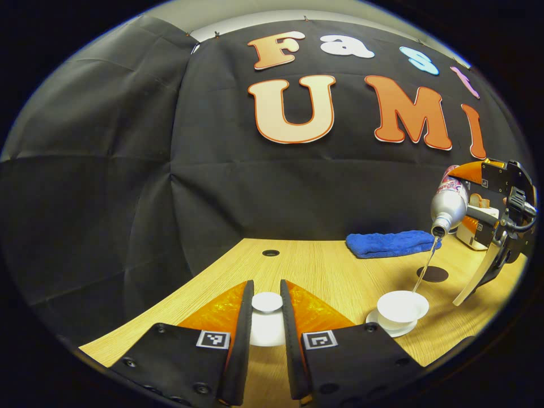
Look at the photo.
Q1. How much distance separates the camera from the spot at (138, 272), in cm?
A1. Maybe 41.4 centimetres.

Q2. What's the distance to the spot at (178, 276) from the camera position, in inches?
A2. Around 24.0 inches.

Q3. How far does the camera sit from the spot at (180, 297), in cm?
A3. 28.2 centimetres, roughly.

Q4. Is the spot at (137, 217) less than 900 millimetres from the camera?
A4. Yes.

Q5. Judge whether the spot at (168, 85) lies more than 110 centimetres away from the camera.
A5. No.

